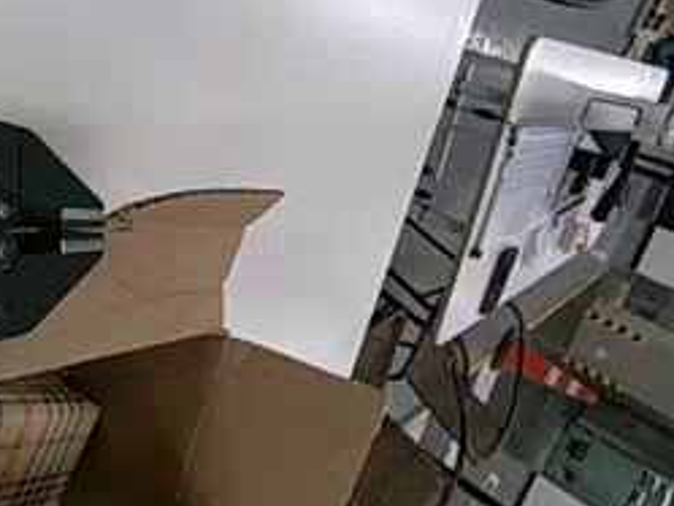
How far is point <215, 480> to the orange traffic cone at <550, 369>? A rough figure will do.
187 inches

Which is nearer in depth, the orange traffic cone at <550, 369> or point <250, 106>?
point <250, 106>

Depth to point <204, 350>, please. A rough figure will do.
10 inches

If you measured straight from point <274, 39> to point <204, 350> with a ruler, what would you get? A rough figure will do.
7 inches

Find the distance between point <623, 393> and point <388, 464>. A rough figure will do.
311 inches

